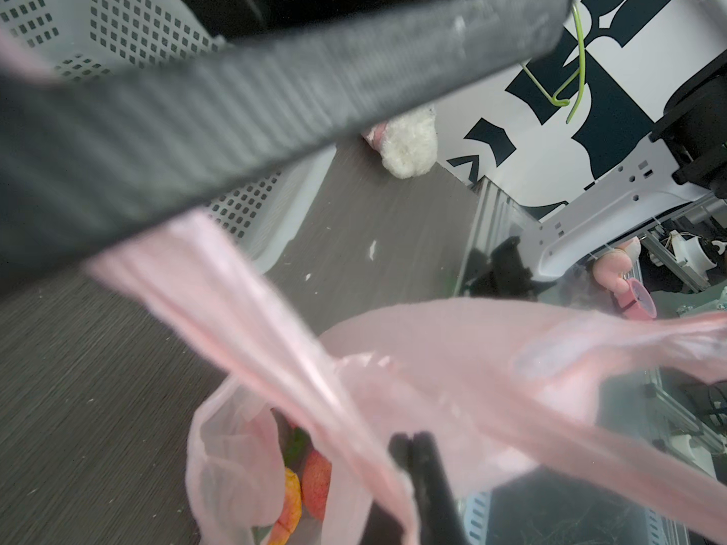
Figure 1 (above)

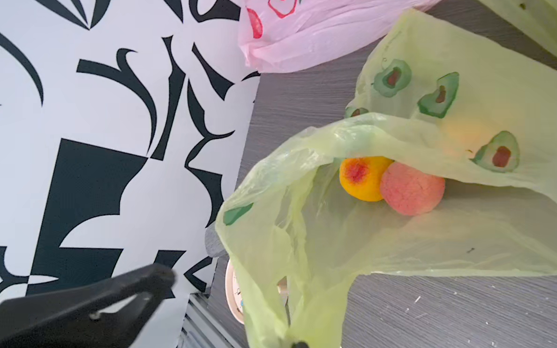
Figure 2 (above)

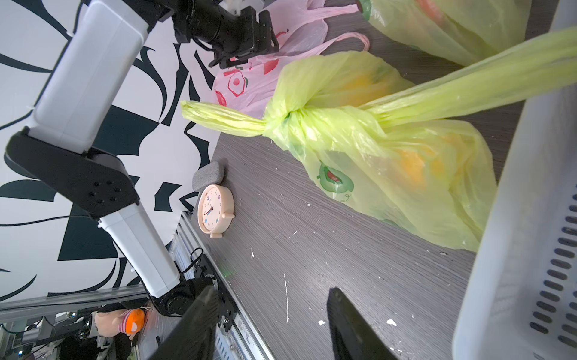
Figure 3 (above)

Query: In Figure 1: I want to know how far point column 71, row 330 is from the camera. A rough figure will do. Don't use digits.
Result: thirty-four centimetres
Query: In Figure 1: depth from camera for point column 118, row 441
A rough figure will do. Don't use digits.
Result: thirty-two centimetres
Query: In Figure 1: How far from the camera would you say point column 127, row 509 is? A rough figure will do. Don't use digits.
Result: thirty centimetres
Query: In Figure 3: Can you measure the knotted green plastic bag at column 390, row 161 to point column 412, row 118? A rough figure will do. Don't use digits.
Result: three centimetres
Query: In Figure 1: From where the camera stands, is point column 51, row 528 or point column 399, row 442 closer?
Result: point column 399, row 442
